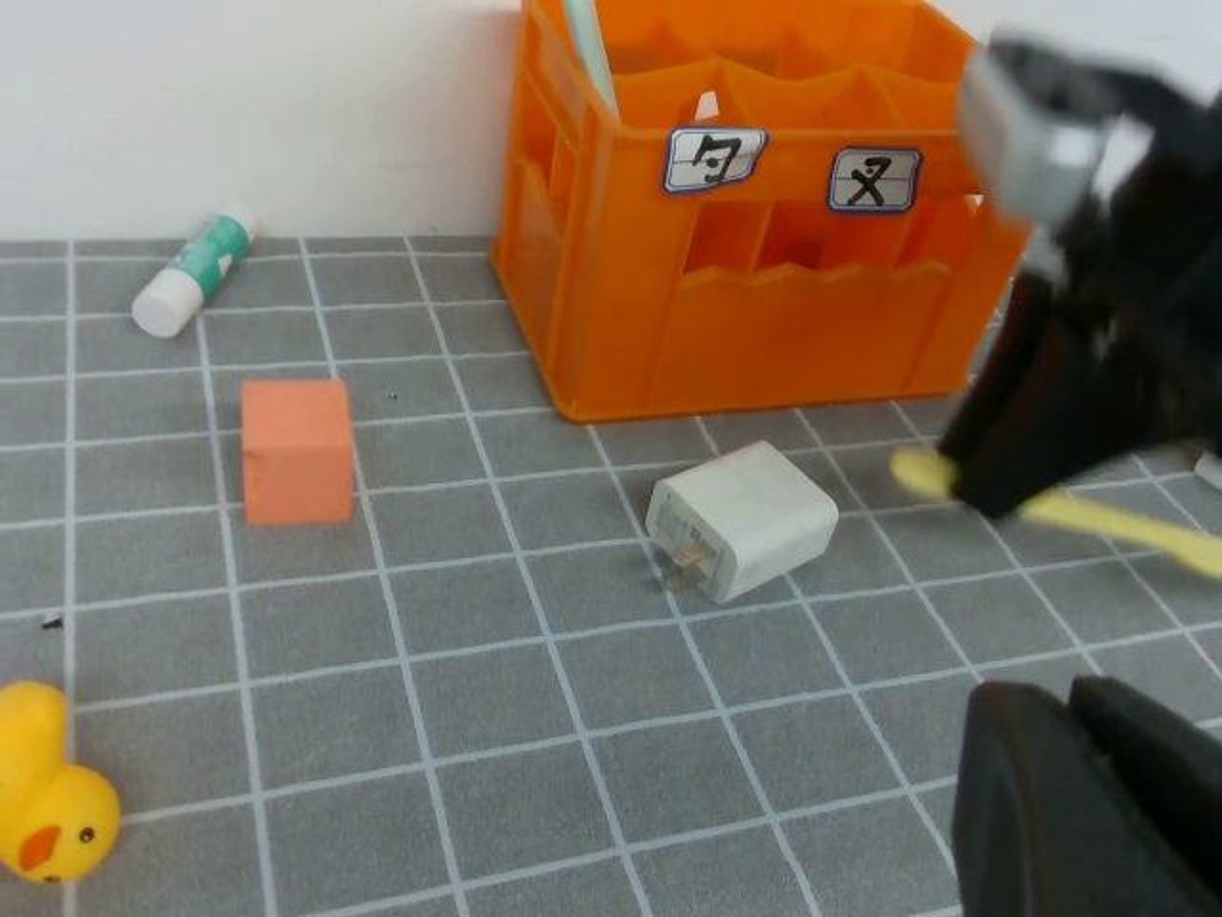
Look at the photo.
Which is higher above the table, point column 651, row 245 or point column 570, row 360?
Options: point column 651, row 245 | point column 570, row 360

point column 651, row 245

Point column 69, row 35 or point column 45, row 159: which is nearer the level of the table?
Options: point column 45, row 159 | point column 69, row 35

point column 45, row 159

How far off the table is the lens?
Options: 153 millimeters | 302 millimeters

302 millimeters

